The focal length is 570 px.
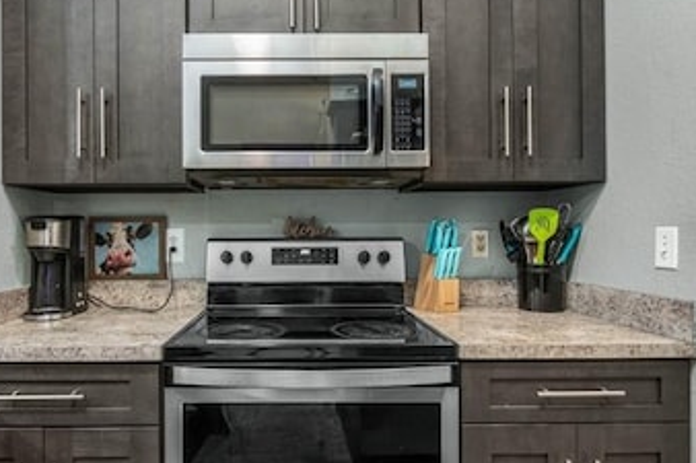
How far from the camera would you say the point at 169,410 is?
1.47 meters

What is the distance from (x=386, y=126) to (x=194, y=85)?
24.4 inches

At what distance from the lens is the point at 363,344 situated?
1.53 meters

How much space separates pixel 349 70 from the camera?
1808 mm

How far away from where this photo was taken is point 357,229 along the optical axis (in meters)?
2.28

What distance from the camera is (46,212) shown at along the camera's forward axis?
6.95ft

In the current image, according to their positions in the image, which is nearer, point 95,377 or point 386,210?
point 95,377

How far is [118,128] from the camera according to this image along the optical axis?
1.86 metres

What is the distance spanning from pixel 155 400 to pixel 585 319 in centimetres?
139

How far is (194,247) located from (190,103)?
0.65 metres

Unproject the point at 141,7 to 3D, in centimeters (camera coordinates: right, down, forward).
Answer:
(-70, -75, 185)

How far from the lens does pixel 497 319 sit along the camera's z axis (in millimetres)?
1967

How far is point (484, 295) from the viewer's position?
7.47ft

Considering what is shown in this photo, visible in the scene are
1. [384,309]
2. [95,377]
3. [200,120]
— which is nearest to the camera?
[95,377]

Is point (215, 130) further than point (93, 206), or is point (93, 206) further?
point (93, 206)

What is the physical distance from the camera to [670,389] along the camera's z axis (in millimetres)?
1595

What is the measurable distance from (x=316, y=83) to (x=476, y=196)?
33.6 inches

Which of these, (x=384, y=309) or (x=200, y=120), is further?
(x=384, y=309)

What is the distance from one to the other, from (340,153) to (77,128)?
2.88ft

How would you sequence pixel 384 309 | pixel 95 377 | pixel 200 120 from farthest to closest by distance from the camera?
1. pixel 384 309
2. pixel 200 120
3. pixel 95 377

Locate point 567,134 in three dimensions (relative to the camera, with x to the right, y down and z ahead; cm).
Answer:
(73, -33, 200)

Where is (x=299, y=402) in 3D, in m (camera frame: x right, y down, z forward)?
(-0.13, 0.45, 1.50)

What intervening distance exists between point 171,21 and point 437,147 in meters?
0.98
